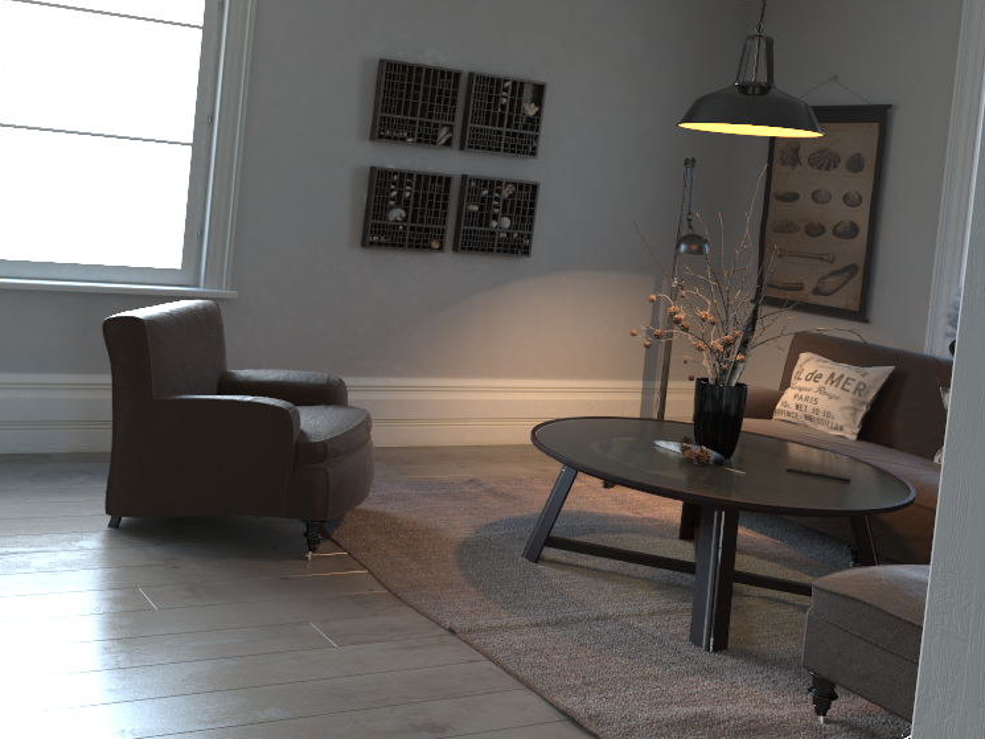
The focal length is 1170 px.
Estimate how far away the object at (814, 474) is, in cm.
407.1
